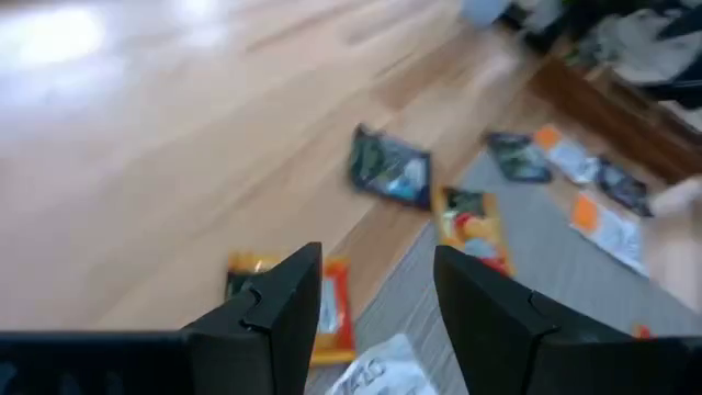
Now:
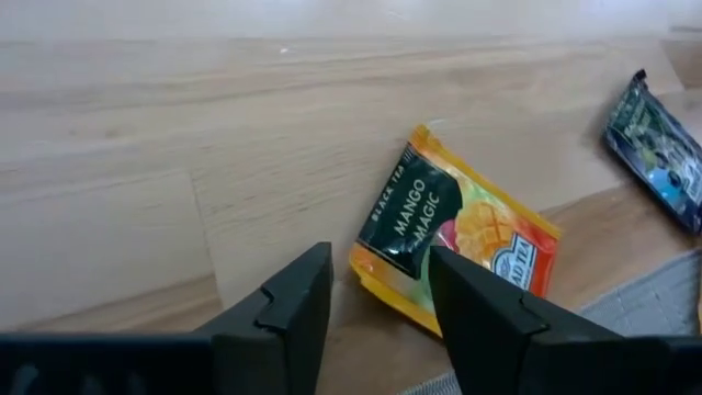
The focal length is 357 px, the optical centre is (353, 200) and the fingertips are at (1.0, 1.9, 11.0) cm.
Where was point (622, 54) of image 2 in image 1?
[345, 117]
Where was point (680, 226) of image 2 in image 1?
[418, 206]
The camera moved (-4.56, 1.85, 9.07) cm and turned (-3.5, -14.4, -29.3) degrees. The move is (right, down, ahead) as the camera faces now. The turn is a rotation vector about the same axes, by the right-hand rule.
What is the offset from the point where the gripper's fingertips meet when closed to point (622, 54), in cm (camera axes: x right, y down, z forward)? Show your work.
Same point in image 1: (345, 117)
Lens distortion: small
With the camera's turn undone = (345, 117) rotated by (3.5, 14.4, 29.3) degrees = (483, 121)
Disparity in x = 483 - 622 = -139 px
Pixels from centre = 483 - 353 = 130 px
Depth = (focal length · move right - pixels from centre · move ahead) / disparity = (357 · (-4.56) - 130 · 9.07) / (-139) = (-1627.92 - 1179.1) / (-139) = -2807.02 / (-139) = 20.2 cm
Right of the camera ≈ 15.5 cm
Down from the camera ≈ -8.4 cm
From the fingertips = (right, down, depth) - fingertips = (15.5, -8.4, 20.2) - (1.0, 1.9, 11.0) = (14.5, -10.3, 9.2) cm
If I closed now, would that point be between the fingertips? no
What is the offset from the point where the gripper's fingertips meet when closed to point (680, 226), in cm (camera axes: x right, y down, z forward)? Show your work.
Same point in image 1: (418, 206)
Lens distortion: small
With the camera's turn undone = (418, 206) rotated by (3.5, 14.4, 29.3) degrees = (506, 242)
Disparity in x = 506 - 680 = -174 px
Pixels from centre = 506 - 353 = 153 px
Depth = (focal length · move right - pixels from centre · move ahead) / disparity = (357 · (-4.56) - 153 · 9.07) / (-174) = (-1627.92 - 1387.71) / (-174) = -3015.63 / (-174) = 17.3 cm
Right of the camera ≈ 16.1 cm
Down from the camera ≈ 1.3 cm
From the fingertips = (right, down, depth) - fingertips = (16.1, 1.3, 17.3) - (1.0, 1.9, 11.0) = (15.1, -0.6, 6.3) cm
If I closed now, would that point be between the fingertips? no
